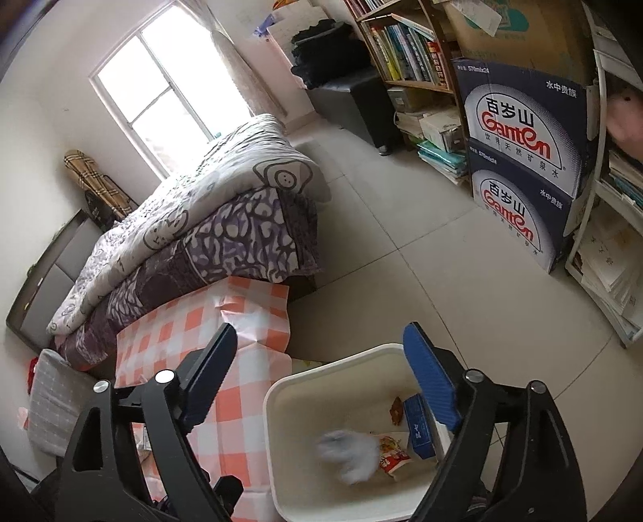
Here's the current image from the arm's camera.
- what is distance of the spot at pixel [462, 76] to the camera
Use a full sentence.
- The estimated depth of the spot at pixel [462, 76] from the camera is 15.6 in.
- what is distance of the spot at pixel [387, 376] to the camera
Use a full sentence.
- The estimated depth of the spot at pixel [387, 376] from the camera is 12.7 in.
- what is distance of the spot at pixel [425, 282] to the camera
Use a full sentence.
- The estimated depth of the spot at pixel [425, 282] from the camera is 24.1 in.
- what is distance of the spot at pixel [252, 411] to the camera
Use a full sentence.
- The estimated depth of the spot at pixel [252, 411] from the camera is 12.1 in.
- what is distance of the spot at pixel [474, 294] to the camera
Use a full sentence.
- The estimated depth of the spot at pixel [474, 294] from the camera is 20.6 in.
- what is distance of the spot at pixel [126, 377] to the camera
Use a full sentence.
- The estimated depth of the spot at pixel [126, 377] from the camera is 19.0 in.
